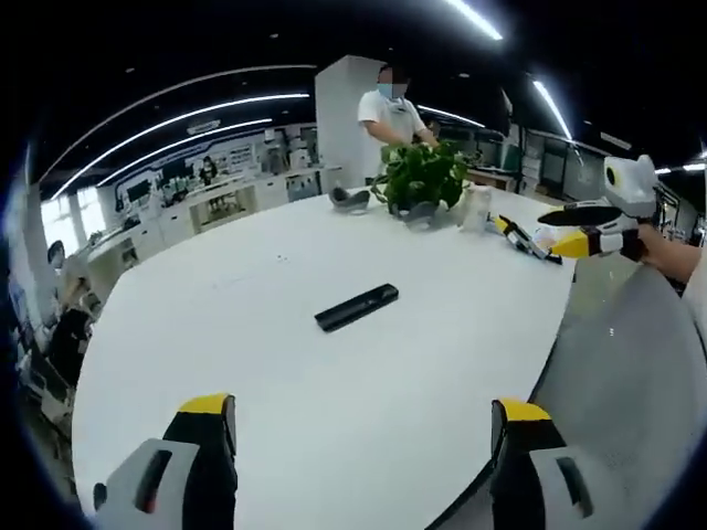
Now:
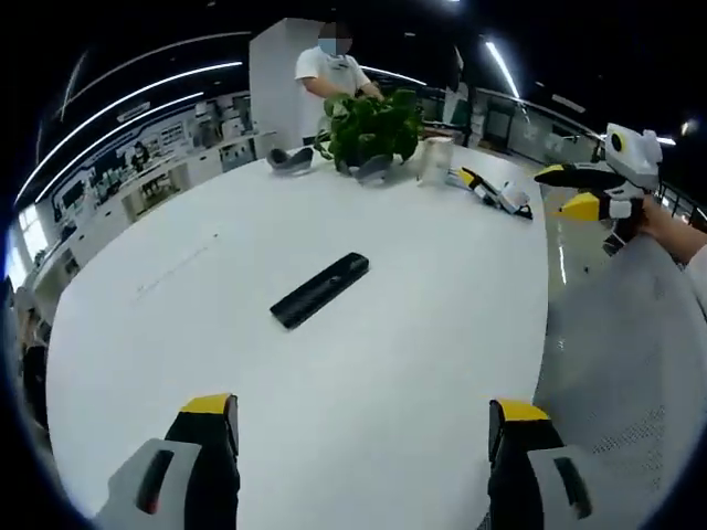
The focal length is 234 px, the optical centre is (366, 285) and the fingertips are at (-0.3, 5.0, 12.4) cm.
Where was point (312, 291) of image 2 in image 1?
[350, 308]
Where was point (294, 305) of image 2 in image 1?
[334, 315]
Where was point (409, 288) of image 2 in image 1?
[429, 314]
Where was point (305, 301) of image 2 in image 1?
[343, 314]
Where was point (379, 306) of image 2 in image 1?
[401, 325]
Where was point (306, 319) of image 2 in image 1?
[343, 327]
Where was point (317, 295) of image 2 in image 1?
[354, 311]
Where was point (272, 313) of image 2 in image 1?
[315, 319]
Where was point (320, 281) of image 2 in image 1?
[358, 301]
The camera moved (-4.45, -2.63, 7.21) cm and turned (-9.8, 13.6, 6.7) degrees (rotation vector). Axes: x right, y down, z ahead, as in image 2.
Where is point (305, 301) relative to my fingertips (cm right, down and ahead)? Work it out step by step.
Same point in image 1: (343, 314)
Lens distortion: small
Corrected for the turn = (343, 314) rotated by (9.8, -13.6, -6.7) degrees = (286, 280)
Parallax in y = 280 - 301 = -21 px
Pixels from centre = 280 - 285 = -5 px
Depth = (focal length * move down - pixels from centre * move ahead) / parallax = (234 * (-2.63) - (-5) * 7.21) / (-21) = (-615.42 - (-36.05)) / (-21) = -579.37 / (-21) = 27.6 cm
Right of the camera: about -7.4 cm
Down from the camera: about 2.0 cm
From the fingertips = (right, down, depth) - fingertips = (-7.4, 2.0, 27.6) - (-0.3, 5.0, 12.4) = (-7.1, -3.0, 15.2) cm
Between the fingers? no
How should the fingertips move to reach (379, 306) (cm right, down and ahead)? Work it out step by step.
Same point in image 1: (401, 325)
Lens distortion: small
Corrected for the turn = (401, 325) rotated by (9.8, -13.6, -6.7) degrees = (347, 283)
Parallax in x = 347 - 379 = -32 px
Pixels from centre = 347 - 366 = -19 px
Depth = (focal length * move right - pixels from centre * move ahead) / parallax = (234 * (-4.45) - (-19) * 7.21) / (-32) = (-1041.3 - (-136.99)) / (-32) = -904.31 / (-32) = 28.3 cm
Right of the camera = (x - centre x) * depth / focal length = (379 - 366) * 28.3 / 234 = 1.6 cm
Down from the camera = (y - centre y) * depth / focal length = (306 - 285) * 28.3 / 234 = 2.5 cm
From the fingertips = (right, down, depth) - fingertips = (1.6, 2.5, 28.3) - (-0.3, 5.0, 12.4) = (1.9, -2.5, 15.9) cm
Between the fingers? no
